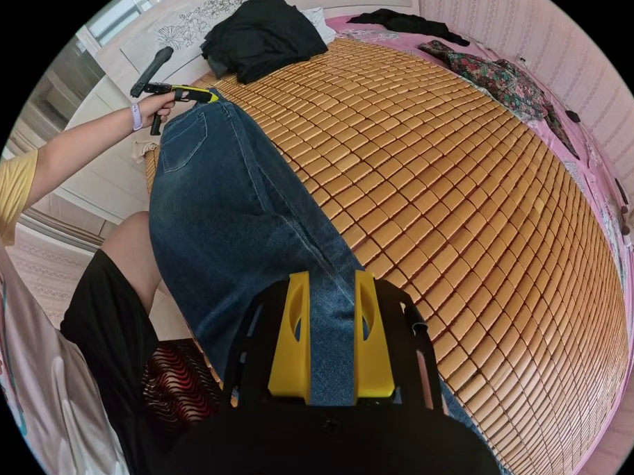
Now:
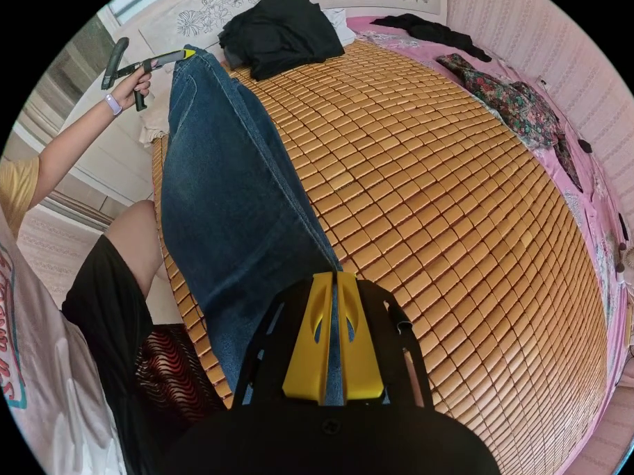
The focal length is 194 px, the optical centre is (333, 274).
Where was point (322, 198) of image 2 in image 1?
[330, 180]
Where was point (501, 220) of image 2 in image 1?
[512, 188]
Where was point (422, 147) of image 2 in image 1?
[422, 125]
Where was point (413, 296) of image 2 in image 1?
[443, 272]
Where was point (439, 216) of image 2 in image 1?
[453, 188]
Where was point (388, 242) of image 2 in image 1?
[407, 217]
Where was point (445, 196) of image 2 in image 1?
[455, 169]
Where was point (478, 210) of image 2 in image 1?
[489, 179]
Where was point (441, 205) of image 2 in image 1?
[453, 178]
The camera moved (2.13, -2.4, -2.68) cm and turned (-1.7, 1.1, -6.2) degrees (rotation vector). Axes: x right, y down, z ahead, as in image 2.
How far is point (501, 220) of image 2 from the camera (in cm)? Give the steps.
Match in image 1: (512, 188)
Lens distortion: too large to triangulate
Estimated depth ≈ 24.9 cm
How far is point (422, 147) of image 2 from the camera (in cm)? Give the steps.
Match in image 1: (422, 125)
Lens distortion: too large to triangulate
Estimated depth ≈ 28.0 cm
